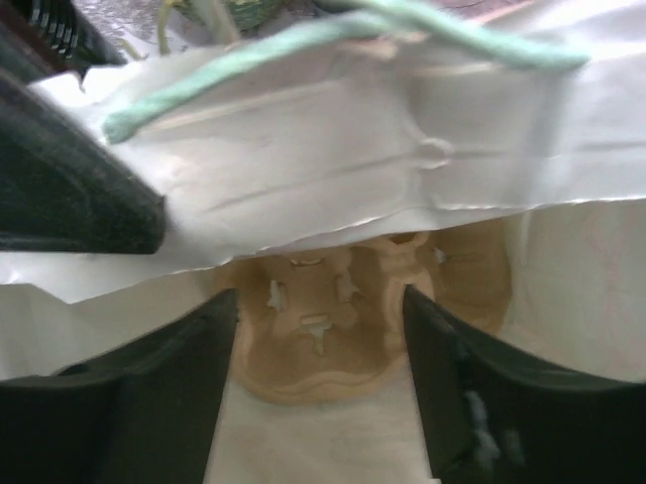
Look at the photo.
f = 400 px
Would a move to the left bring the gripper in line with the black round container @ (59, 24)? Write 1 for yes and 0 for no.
1

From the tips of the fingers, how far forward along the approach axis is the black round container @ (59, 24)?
0.191 metres or so.

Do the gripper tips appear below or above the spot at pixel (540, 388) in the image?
The gripper tips appear above the spot at pixel (540, 388) in the image.

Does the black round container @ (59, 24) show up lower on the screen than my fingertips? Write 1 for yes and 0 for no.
0.

